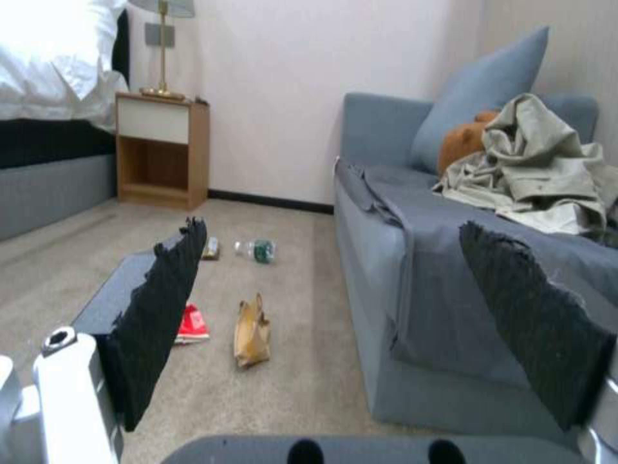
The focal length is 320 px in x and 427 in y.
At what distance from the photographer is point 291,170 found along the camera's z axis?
202.7cm

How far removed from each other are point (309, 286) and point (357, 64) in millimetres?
1241

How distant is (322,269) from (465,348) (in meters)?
0.788

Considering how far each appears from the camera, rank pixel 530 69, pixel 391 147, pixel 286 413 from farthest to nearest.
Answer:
pixel 391 147 → pixel 530 69 → pixel 286 413

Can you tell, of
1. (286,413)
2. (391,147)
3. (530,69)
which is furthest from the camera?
(391,147)

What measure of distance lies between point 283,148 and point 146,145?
841 mm

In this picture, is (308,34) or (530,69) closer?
(530,69)

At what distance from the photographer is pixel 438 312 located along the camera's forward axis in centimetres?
51.3

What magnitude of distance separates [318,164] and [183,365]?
1468mm

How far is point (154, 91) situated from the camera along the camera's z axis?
1.644 meters

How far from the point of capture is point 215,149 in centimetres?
201.3

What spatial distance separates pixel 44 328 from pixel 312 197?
1.507 m

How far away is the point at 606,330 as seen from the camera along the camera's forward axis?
0.230 feet

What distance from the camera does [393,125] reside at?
1.806m

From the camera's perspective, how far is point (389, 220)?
583 mm

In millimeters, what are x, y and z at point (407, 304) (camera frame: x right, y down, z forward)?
(161, 88, 510)

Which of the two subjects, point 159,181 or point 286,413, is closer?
point 286,413

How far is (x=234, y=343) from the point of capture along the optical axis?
2.603 ft

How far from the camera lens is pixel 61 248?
112.5cm

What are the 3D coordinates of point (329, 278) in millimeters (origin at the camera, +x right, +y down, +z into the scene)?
(80, 133, 1209)

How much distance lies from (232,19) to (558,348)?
6.989ft

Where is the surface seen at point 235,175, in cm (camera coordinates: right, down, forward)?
(-48.1, -27.9, 203.6)

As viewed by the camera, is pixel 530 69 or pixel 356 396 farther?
pixel 530 69
